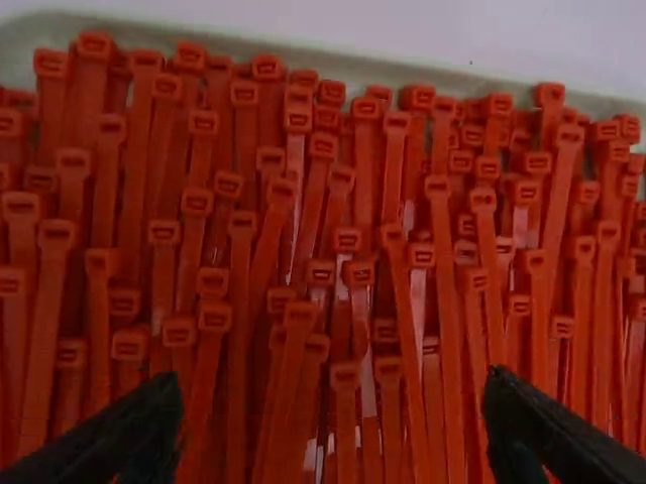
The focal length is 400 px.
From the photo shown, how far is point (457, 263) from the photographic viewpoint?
136 mm

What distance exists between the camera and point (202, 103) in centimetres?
12.7

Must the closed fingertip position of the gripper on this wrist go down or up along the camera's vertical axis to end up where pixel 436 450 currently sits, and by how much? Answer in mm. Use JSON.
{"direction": "down", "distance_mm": 34}

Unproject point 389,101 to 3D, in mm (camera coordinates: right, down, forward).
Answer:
(20, -51, 139)

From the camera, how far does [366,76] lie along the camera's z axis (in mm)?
140

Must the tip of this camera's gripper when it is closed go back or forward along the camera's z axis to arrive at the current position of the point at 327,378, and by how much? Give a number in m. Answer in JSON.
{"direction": "forward", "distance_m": 0.032}

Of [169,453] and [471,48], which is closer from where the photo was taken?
[169,453]

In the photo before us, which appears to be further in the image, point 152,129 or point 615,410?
point 615,410

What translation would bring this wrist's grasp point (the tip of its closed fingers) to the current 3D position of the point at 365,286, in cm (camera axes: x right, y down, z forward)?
(1.1, -2.1, 3.4)

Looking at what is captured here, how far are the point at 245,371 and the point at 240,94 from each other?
88 millimetres

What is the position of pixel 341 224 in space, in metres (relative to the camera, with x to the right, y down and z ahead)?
(0.003, -0.007, 0.131)

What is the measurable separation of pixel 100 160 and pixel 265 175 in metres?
0.05

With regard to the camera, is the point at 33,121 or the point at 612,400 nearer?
the point at 33,121

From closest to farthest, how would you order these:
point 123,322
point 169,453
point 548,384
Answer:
point 169,453, point 123,322, point 548,384

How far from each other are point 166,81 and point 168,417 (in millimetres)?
96

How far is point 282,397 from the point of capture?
0.398ft

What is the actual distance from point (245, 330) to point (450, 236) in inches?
2.95

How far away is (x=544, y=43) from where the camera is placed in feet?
0.54

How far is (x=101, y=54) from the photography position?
0.12 metres

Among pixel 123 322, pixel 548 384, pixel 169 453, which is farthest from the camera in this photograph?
pixel 548 384

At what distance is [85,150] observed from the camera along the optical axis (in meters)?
0.12

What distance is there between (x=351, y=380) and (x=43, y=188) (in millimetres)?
109

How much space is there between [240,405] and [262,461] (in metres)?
0.02

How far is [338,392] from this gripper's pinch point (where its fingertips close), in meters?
0.03

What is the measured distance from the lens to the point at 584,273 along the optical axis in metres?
0.14

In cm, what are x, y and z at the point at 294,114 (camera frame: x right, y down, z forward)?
(-1.2, -4.2, 12.5)

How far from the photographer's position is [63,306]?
11.2 cm
